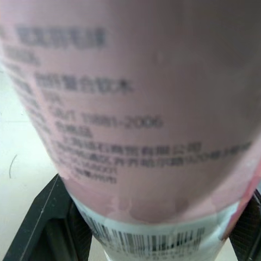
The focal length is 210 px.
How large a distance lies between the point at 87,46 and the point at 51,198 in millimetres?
49

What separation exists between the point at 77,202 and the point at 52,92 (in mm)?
35

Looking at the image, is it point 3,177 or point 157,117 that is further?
point 3,177

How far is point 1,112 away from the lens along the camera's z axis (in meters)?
0.154

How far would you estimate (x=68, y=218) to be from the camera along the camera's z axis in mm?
62

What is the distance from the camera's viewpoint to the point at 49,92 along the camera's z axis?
0.145 ft

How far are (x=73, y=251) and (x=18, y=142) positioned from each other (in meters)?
0.096

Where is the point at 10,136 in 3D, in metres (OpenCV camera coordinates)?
(-0.079, 0.004, 0.144)

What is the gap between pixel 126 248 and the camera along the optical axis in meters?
0.061

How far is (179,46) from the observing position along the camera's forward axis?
1.34 inches

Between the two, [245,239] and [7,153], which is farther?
[7,153]

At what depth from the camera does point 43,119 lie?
0.170ft

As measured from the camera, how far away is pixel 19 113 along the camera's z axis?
0.152 metres

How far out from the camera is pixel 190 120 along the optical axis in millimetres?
41

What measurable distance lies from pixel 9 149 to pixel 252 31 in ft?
0.478

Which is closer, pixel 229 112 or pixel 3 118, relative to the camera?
pixel 229 112

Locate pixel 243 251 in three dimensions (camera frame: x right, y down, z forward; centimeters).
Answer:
(3.6, 3.9, 6.6)

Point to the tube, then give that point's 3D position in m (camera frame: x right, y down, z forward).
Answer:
(146, 109), at (0.003, -0.004, 0.040)
